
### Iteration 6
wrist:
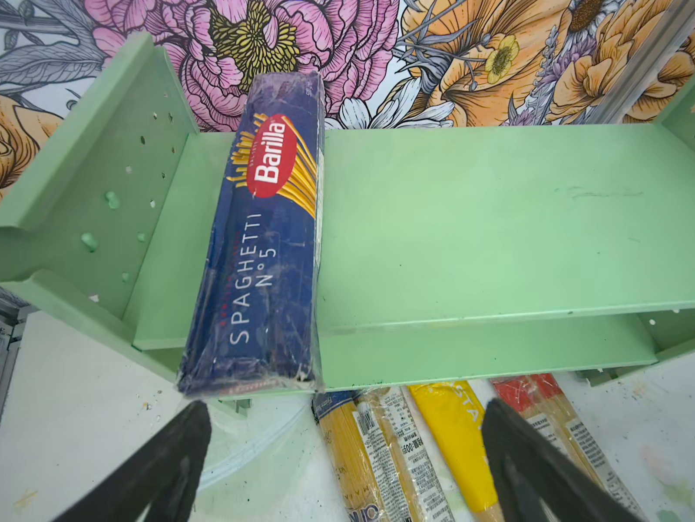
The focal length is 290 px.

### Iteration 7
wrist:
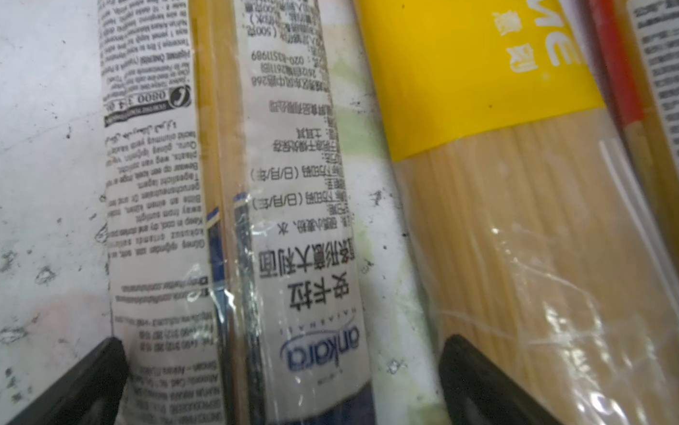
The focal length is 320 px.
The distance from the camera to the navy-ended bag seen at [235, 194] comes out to 89 millimetres.
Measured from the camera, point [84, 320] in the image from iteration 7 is 104 millimetres away.
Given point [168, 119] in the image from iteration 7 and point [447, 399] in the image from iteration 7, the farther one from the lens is point [447, 399] in the image from iteration 7.
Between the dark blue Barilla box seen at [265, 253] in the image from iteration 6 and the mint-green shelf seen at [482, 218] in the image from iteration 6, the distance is 172 millimetres.
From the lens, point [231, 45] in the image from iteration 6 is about 326 millimetres away.
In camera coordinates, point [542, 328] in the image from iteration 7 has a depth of 110 millimetres.
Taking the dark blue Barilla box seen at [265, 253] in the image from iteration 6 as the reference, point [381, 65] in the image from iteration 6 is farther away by 243 millimetres.
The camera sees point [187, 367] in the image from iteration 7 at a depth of 85 millimetres.
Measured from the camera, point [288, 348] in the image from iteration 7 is 92 millimetres away.
